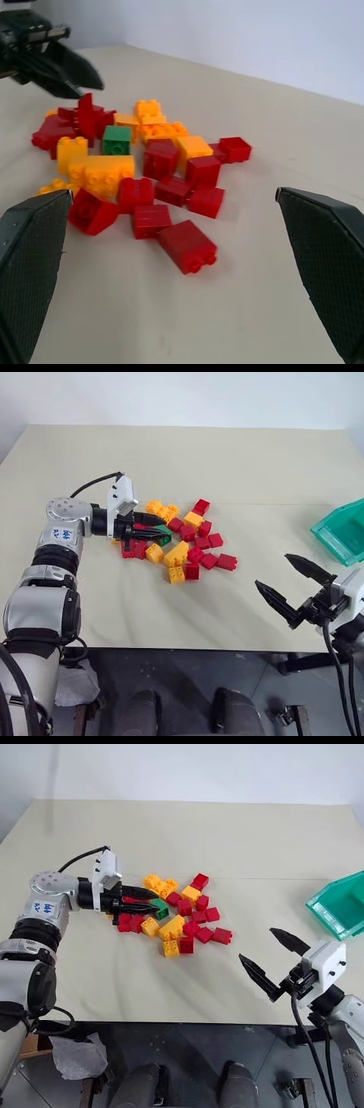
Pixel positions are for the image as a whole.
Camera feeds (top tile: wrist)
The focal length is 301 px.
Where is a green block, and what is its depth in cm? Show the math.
Pixel: (117, 140)
Opposite edges: (102, 140), (130, 140)
Span in the image = 130 − 102 = 28 px
Real span ≈ 3.1 cm
Depth = focal length × real span / span in the image = 301 × 3.1 / 28 = 33.3 cm
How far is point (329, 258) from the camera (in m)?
0.073
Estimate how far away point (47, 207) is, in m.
0.082
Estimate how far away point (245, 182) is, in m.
0.339
